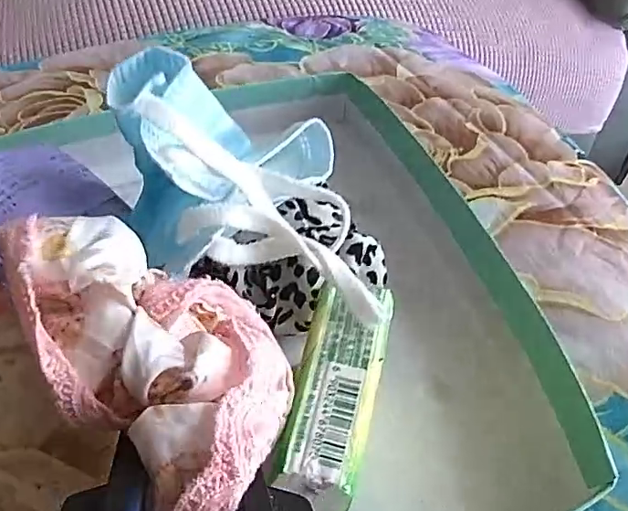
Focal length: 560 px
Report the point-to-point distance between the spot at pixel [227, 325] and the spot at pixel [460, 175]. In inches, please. About 7.4 inches
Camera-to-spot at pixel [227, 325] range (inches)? About 4.5 inches
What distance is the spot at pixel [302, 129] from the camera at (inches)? About 7.0 inches
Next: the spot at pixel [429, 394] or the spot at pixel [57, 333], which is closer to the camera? The spot at pixel [57, 333]
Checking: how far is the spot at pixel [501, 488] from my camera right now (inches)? About 6.7 inches
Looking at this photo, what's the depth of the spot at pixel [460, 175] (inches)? About 10.6 inches
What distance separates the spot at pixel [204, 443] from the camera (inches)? About 3.8 inches
